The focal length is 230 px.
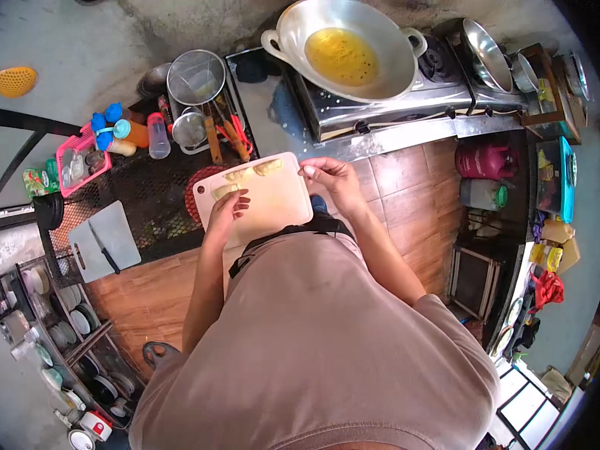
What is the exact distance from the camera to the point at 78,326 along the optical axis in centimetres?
102.7

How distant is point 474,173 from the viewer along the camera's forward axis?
131.2 cm

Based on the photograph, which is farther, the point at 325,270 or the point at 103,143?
the point at 103,143

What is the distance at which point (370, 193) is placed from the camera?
1557mm

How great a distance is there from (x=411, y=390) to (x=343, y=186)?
0.338 meters

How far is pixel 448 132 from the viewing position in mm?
736

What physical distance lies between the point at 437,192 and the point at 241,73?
159.6cm

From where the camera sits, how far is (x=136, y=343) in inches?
55.44

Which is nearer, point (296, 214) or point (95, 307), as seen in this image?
point (296, 214)

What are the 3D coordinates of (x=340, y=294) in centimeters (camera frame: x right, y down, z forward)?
(5.3, 8.8, 28.2)

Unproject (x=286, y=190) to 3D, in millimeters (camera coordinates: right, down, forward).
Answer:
(-40, -105, 699)

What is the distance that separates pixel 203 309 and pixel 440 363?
0.421 metres

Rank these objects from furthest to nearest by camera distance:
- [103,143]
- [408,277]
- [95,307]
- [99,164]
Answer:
[95,307] → [99,164] → [103,143] → [408,277]

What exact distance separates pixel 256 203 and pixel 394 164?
3.813 feet

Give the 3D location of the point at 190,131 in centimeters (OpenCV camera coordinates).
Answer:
(-32.9, -28.9, 60.6)

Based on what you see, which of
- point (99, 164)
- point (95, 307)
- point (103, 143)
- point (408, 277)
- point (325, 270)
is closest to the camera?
point (325, 270)

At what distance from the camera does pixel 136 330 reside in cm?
139.9

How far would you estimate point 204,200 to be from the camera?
2.251ft

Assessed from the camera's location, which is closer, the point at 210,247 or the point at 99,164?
the point at 210,247

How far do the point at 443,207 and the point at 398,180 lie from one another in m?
0.509

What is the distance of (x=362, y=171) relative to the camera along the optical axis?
4.996 ft

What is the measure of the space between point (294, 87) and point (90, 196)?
0.889m

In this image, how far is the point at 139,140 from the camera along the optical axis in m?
0.560
